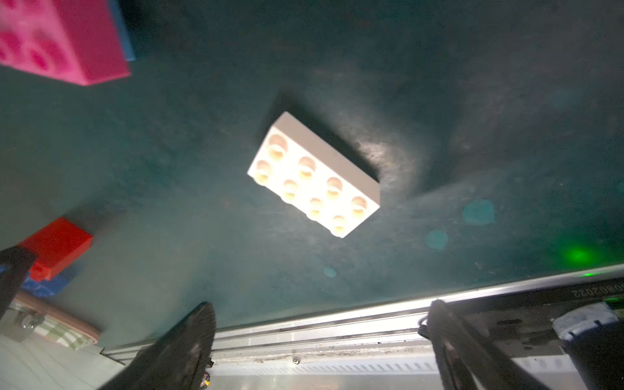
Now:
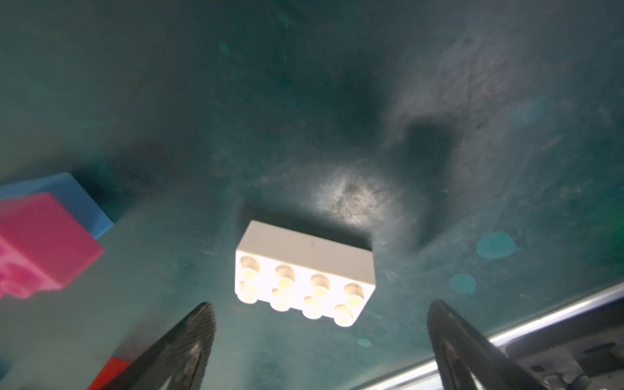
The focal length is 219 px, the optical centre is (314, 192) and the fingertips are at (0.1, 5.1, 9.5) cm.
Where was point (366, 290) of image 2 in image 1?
[369, 208]
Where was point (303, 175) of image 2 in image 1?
[357, 83]
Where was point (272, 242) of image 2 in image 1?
[302, 135]
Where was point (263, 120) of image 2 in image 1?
[348, 5]
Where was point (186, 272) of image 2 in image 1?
[191, 145]
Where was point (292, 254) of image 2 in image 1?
[319, 152]
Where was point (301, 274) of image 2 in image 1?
[320, 174]
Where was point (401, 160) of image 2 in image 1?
[447, 103]
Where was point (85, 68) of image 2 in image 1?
out of view
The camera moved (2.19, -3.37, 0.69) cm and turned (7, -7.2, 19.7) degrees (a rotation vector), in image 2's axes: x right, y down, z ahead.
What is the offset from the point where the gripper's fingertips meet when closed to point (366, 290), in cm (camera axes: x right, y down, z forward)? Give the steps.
Same point in image 1: (369, 208)
Lens distortion: small
Corrected for the turn = (369, 208) rotated by (-7, 7.2, -19.7) degrees = (407, 210)
Disparity in y = 210 - 290 = -80 px
Pixels from centre = 210 - 192 = 18 px
Depth = (focal length * move down - pixels from centre * move ahead) / disparity = (219 * (-3.37) - 18 * 0.69) / (-80) = (-738.03 - 12.42) / (-80) = -750.45 / (-80) = 9.4 cm
Right of the camera: about 2.2 cm
Down from the camera: about 3.9 cm
Offset = (right, down, depth) - fingertips = (2.2, 3.9, 9.4) - (0.1, 5.1, 9.5) = (2.1, -1.2, -0.1) cm
Between the fingers? maybe
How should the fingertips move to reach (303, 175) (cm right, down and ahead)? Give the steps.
Same point in image 1: (357, 83)
Lens distortion: small
Corrected for the turn = (357, 83) rotated by (-7, 7.2, -19.7) degrees = (349, 100)
Disparity in y = 100 - 175 = -75 px
Pixels from centre = 100 - 192 = -92 px
Depth = (focal length * move down - pixels from centre * move ahead) / disparity = (219 * (-3.37) - (-92) * 0.69) / (-75) = (-738.03 - (-63.48)) / (-75) = -674.55 / (-75) = 9.0 cm
Right of the camera = (x - centre x) * depth / focal length = (303 - 314) * 9.0 / 219 = -0.5 cm
Down from the camera = (y - centre y) * depth / focal length = (175 - 192) * 9.0 / 219 = -0.7 cm
Offset = (right, down, depth) - fingertips = (-0.5, -0.7, 9.0) - (0.1, 5.1, 9.5) = (-0.6, -5.8, -0.5) cm
Between the fingers? no
